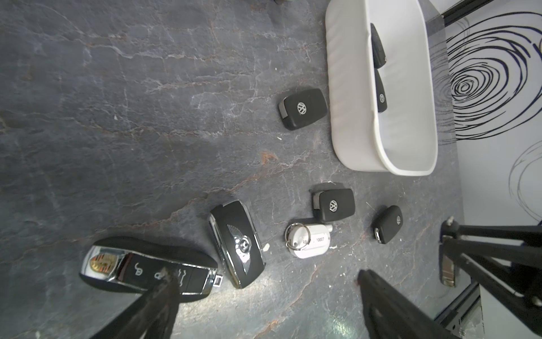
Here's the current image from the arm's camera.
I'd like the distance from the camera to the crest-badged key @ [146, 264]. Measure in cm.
11.7 centimeters, roughly.
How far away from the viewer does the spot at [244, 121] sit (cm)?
The spot at [244, 121] sits about 18.2 centimeters away.
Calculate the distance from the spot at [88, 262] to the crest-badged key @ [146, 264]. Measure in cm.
Just about 2.9 centimeters.
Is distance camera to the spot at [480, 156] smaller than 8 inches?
no
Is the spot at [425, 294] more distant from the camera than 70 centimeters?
no
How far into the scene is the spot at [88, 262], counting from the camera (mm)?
About 108 millimeters.
